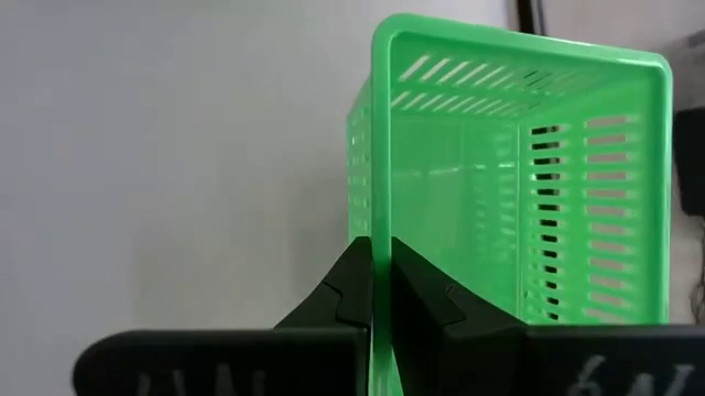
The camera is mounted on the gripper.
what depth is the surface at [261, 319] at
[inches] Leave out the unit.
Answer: 9.5
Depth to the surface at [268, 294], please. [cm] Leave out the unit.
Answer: 24.5
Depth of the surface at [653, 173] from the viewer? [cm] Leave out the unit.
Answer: 12.6
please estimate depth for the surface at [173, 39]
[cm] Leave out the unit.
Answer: 23.1
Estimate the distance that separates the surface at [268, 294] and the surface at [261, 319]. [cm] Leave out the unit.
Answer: 1.7
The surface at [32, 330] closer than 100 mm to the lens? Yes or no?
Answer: No
